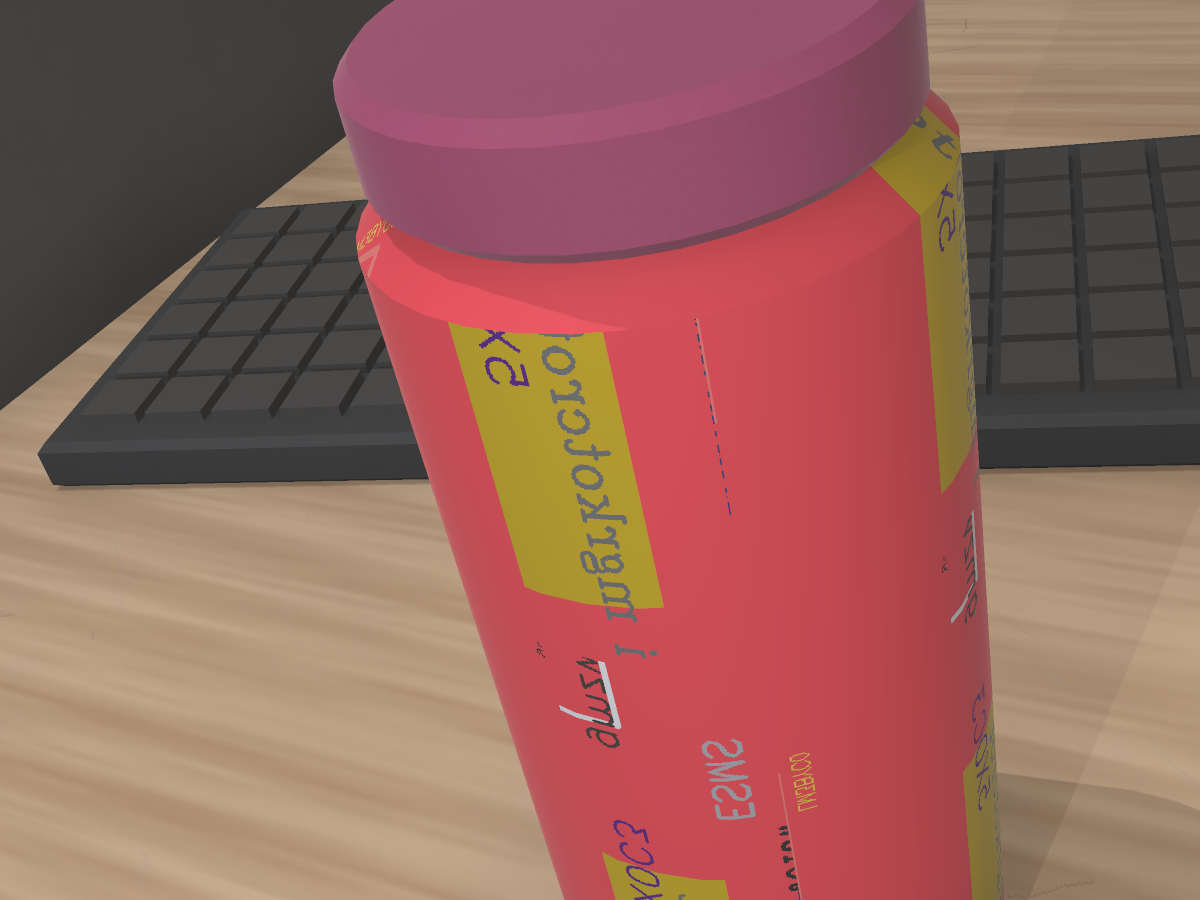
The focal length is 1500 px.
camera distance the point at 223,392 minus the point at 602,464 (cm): 23.4
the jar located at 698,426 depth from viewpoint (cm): 14.7
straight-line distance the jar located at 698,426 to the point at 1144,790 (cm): 14.1
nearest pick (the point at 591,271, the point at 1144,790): point at 591,271
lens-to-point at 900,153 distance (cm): 15.0
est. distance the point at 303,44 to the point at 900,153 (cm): 41.3
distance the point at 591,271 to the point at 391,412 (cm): 22.3
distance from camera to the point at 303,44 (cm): 52.5
